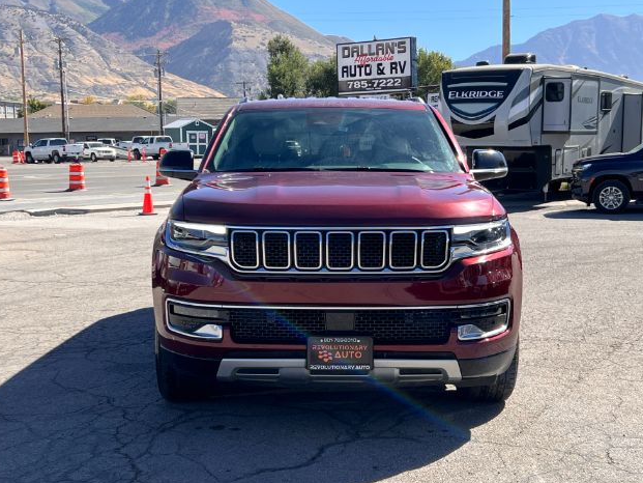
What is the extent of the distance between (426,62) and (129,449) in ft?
253

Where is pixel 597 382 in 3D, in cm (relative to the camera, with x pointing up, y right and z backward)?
(-94, 183, -524)

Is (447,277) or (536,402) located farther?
(536,402)

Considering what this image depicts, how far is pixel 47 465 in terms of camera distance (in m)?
3.93

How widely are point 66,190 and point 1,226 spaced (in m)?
10.5

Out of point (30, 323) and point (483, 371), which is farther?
point (30, 323)

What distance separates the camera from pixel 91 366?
568 centimetres

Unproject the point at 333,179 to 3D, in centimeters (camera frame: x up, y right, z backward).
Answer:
(36, 7, -467)

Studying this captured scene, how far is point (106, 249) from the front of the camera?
447 inches

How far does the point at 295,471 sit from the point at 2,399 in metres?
2.18

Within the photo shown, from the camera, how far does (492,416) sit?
4648 millimetres

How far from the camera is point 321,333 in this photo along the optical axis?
4.00 meters

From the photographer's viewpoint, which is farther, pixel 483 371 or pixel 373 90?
pixel 373 90

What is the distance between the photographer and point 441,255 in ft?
13.2

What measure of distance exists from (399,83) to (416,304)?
3217cm

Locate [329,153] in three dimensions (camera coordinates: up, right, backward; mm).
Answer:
(595, 56, -5373)

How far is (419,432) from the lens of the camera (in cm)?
439

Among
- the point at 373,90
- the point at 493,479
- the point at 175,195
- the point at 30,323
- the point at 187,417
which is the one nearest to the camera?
the point at 493,479

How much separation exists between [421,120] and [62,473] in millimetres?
3407

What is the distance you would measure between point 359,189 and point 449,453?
1.48 m

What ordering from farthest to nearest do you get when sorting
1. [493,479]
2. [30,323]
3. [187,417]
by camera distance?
[30,323], [187,417], [493,479]

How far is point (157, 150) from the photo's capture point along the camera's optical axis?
62043 mm

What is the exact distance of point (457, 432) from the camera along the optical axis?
14.4 feet
